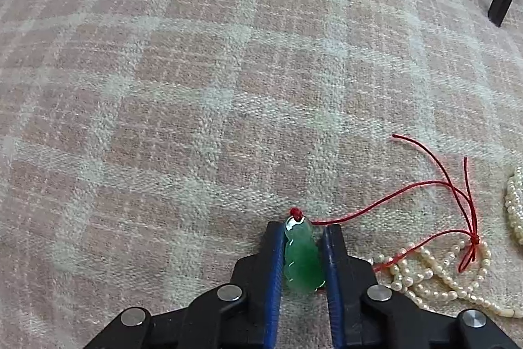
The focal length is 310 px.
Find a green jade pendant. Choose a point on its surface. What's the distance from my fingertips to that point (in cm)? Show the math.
Where the fingertips would meet: pixel (298, 234), depth ≈ 13.1 cm
Green jade pendant: pixel (302, 263), depth ≈ 11.2 cm
Ahead = object depth - fingertip depth = 11.2 - 13.1 = -1.9 cm
Right of the fingertips ≈ 0.2 cm
Down from the fingertips ≈ 0.6 cm
Total distance = √(ahead² + right² + down²) = √((-1.9)² + 0.2² + 0.6²) = 2.0 cm
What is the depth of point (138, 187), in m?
0.111
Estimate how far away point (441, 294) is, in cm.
11.6
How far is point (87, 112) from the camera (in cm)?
11.7
